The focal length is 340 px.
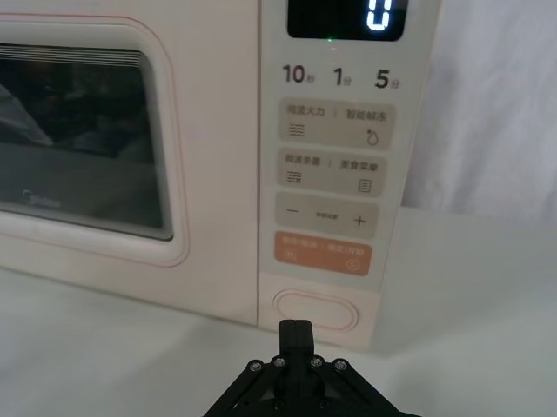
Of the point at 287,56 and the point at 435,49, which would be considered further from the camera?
the point at 435,49

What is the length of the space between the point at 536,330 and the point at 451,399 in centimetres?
11.6

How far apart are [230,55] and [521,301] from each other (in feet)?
1.07

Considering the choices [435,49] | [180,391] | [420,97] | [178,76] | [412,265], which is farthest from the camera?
[435,49]

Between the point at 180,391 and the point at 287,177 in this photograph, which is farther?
the point at 180,391

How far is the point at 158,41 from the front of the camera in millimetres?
180

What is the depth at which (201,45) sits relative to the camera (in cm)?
17.5

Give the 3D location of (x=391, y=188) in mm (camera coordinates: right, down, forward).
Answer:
(60, -12, 181)

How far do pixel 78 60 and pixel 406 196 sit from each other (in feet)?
1.59

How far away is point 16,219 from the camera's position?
275 millimetres

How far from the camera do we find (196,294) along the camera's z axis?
0.26 metres

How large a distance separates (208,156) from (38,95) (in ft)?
0.40

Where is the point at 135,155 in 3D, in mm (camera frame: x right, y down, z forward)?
(-92, -36, 222)

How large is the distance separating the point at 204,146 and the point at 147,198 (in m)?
0.06

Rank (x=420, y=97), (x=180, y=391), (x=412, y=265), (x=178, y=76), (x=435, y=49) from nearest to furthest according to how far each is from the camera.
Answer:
(x=420, y=97) → (x=178, y=76) → (x=180, y=391) → (x=412, y=265) → (x=435, y=49)

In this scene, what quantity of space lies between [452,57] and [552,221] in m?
0.29

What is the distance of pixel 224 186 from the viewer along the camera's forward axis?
8.20 inches

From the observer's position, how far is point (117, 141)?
0.724 feet

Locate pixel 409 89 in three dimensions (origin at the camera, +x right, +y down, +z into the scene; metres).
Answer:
(0.061, -0.056, 0.159)

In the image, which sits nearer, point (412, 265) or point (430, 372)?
point (430, 372)

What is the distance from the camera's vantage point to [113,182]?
0.24 metres

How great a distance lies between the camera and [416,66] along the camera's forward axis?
154 mm

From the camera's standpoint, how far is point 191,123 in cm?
19.7
